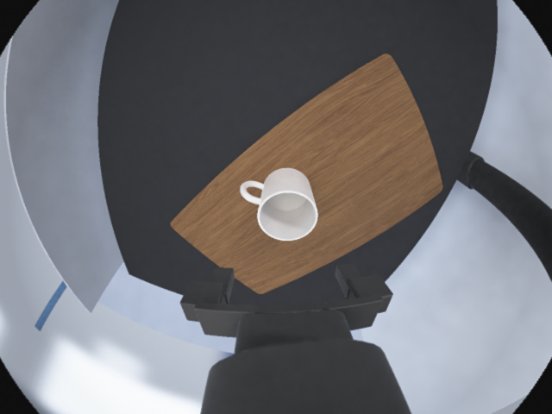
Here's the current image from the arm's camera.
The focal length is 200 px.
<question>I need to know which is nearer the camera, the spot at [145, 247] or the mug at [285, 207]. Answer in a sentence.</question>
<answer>In the comparison between the spot at [145, 247] and the mug at [285, 207], the closer to the camera is the mug at [285, 207].</answer>
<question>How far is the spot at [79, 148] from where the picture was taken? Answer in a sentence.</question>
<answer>The spot at [79, 148] is at a depth of 30 centimeters.</answer>
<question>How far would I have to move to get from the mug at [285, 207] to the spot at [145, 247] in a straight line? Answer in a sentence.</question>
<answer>The distance from the mug at [285, 207] to the spot at [145, 247] is 43 centimeters.</answer>
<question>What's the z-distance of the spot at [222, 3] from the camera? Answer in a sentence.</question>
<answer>The spot at [222, 3] appears at a camera distance of 19 centimeters.</answer>
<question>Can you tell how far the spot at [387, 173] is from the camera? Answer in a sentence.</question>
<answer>The z-distance from the camera to the spot at [387, 173] is 34 centimeters.</answer>
